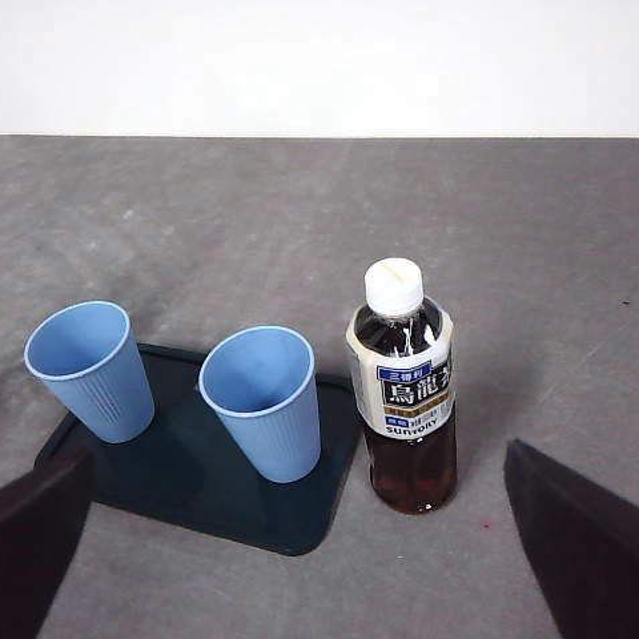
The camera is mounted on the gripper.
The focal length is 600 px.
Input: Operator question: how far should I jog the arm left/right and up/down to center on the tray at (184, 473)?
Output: Left 9.5 cm, down 22.7 cm
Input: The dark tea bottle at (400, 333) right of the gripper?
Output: Yes
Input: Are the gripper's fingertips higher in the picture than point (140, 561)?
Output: Yes
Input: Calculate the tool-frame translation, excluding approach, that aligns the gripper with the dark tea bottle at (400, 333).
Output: Right 5.4 cm, down 5.4 cm
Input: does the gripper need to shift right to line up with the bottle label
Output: Yes
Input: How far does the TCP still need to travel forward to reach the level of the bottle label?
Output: 19.8 cm
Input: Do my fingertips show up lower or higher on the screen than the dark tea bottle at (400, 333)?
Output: Lower
